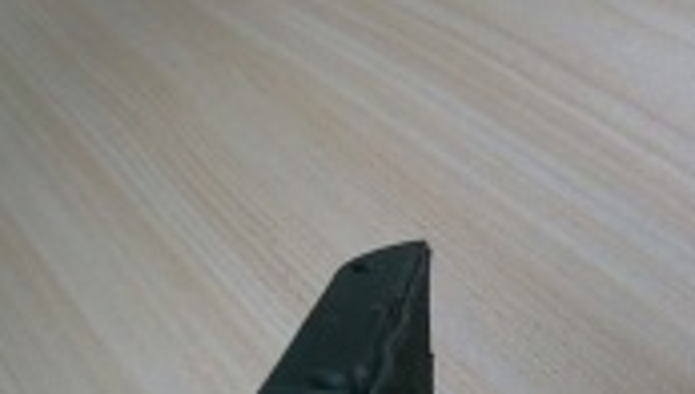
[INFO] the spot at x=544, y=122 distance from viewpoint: 19.8 centimeters
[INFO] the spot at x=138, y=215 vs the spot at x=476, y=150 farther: the spot at x=138, y=215
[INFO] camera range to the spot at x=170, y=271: 23.3 centimeters
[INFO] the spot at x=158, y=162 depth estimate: 25.5 centimeters
